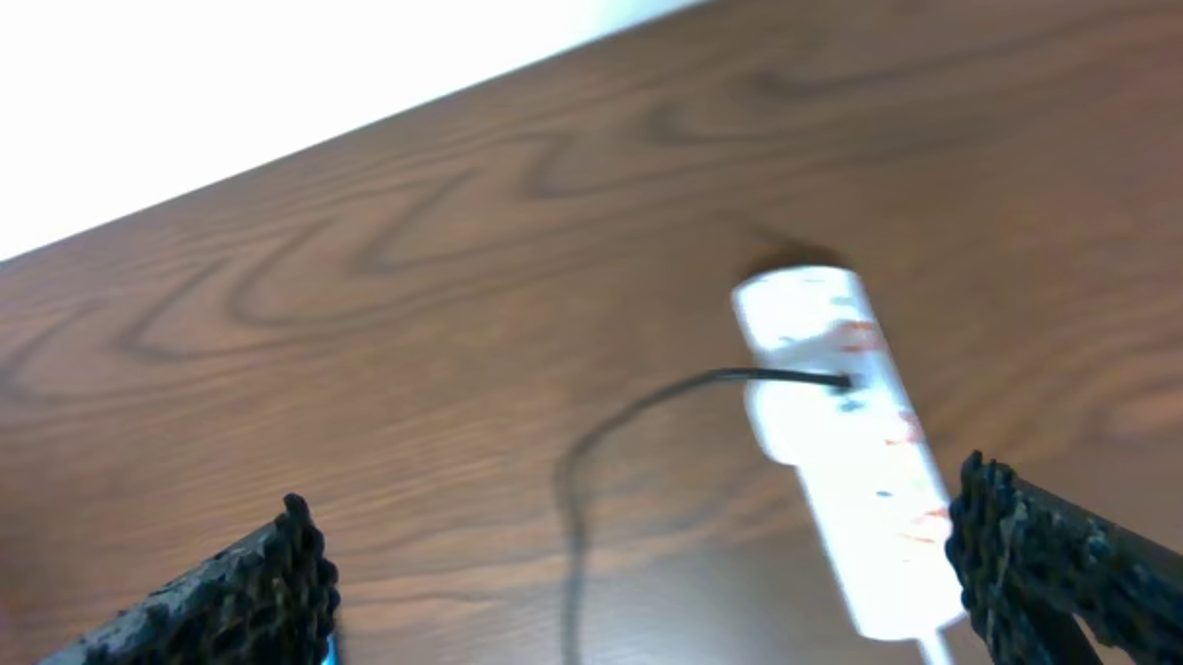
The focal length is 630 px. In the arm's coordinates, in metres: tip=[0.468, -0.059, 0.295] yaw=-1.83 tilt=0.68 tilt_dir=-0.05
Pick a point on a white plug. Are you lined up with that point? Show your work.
White plug: at (845, 434)
Where the gripper would land if lowered straight down: (698, 484)
Gap right in the picture ≈ 0.078 m
Gap up in the picture ≈ 0.027 m
Picture right, in the arm's axes = (cos(yaw), sin(yaw)) = (cos(-1.83), sin(-1.83)) = (-0.256, -0.967)
Picture up, in the arm's axes = (-sin(yaw), cos(yaw)) = (0.967, -0.256)
Move = gap right × picture right + gap up × picture up = 0.078 × (-0.256, -0.967) + 0.027 × (0.967, -0.256) = (0.006, -0.082) m
New position = tip + move = (0.468, -0.059) + (0.006, -0.082) = (0.474, -0.141) m
Distance to move = √(0.006² + (-0.082)²) = 0.082 m
Lined up (within 0.02 m)? 0.082 ≥ 0.02, so no
